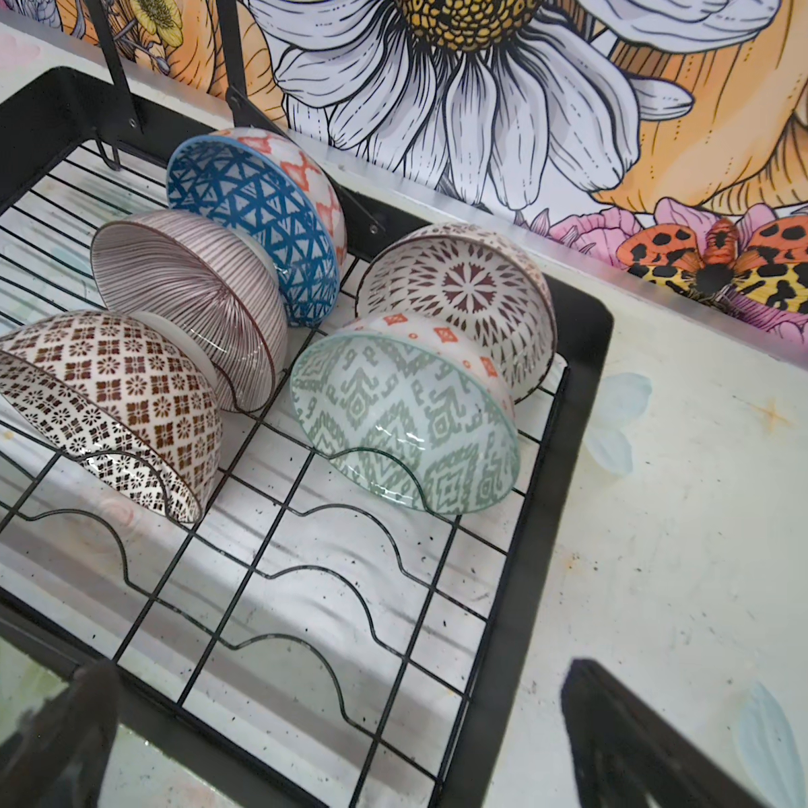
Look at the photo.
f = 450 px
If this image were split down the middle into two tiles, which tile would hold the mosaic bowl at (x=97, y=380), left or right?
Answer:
left
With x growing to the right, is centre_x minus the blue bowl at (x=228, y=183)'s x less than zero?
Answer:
no
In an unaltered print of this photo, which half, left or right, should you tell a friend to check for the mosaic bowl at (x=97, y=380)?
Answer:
left
